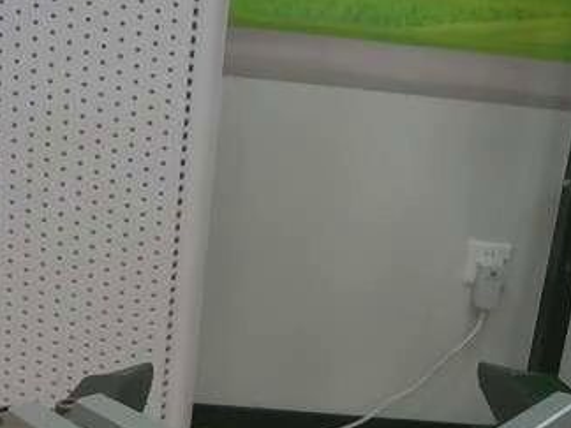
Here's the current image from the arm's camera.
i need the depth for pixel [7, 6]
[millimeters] 678 mm.
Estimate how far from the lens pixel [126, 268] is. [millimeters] 739 mm.
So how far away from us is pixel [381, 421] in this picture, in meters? 1.366 m.
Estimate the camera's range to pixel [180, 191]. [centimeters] 72.8 cm.
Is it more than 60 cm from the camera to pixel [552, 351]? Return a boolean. True
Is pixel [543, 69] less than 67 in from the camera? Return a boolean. True
